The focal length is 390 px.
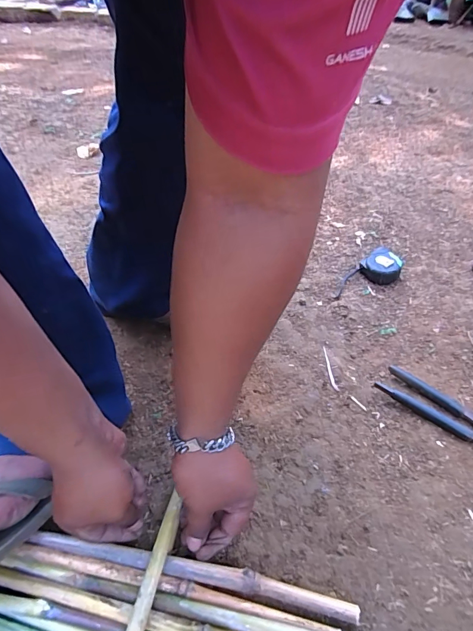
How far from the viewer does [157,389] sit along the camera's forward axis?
567 mm

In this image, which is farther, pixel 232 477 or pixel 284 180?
pixel 232 477

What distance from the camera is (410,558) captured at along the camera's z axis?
0.375 m

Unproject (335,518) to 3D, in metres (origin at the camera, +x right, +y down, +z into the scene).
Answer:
(0.113, 0.232, 0.412)

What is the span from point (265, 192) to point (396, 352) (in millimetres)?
465

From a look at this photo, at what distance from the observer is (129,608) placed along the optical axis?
328mm

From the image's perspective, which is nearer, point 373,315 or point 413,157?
point 373,315

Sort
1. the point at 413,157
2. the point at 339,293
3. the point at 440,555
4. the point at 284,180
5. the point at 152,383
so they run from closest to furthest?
the point at 284,180, the point at 440,555, the point at 152,383, the point at 339,293, the point at 413,157

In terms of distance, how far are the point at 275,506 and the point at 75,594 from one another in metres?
0.215

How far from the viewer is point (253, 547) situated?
0.391 m

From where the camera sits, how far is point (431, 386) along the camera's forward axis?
541 mm

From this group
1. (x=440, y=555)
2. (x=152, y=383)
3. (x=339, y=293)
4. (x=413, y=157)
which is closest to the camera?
(x=440, y=555)

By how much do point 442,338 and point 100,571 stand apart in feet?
1.906

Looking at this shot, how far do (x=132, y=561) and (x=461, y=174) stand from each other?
1325 millimetres

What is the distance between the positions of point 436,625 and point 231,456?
0.837 ft

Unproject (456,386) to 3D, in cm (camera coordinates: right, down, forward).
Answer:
(32.9, 10.8, 55.4)

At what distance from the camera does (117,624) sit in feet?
1.047

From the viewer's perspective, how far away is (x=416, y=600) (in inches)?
13.64

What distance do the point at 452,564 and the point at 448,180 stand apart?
1.102 meters

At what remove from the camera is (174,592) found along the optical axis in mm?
338

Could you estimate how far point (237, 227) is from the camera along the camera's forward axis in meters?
0.258

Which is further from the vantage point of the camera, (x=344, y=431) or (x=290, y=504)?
(x=344, y=431)

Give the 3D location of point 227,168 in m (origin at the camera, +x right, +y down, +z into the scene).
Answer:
(-0.005, -0.085, 0.240)
